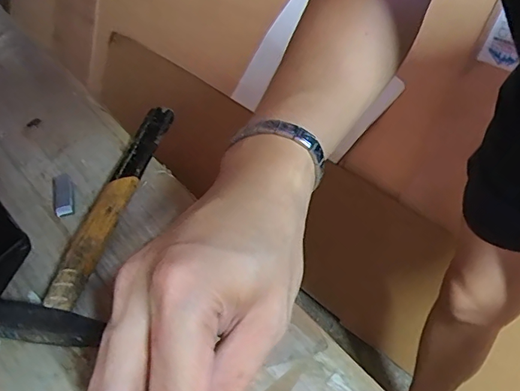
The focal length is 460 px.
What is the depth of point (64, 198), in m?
0.328
